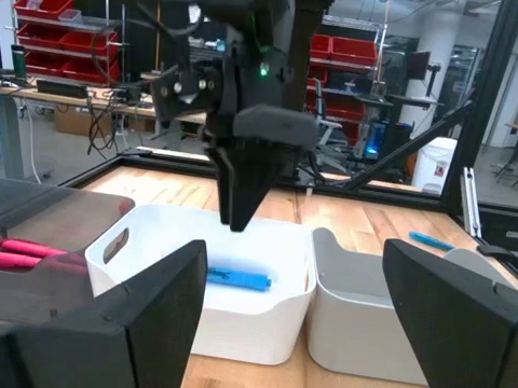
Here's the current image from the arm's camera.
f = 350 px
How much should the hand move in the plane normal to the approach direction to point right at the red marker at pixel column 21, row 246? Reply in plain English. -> The in-plane displacement from the gripper axis to the red marker at pixel column 21, row 246 amounts to 29.3 cm left and 13.2 cm down.
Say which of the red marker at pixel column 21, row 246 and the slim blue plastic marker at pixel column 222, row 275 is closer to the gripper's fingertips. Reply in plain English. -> Out of the red marker at pixel column 21, row 246 and the slim blue plastic marker at pixel column 222, row 275, the TCP is closer to the slim blue plastic marker.
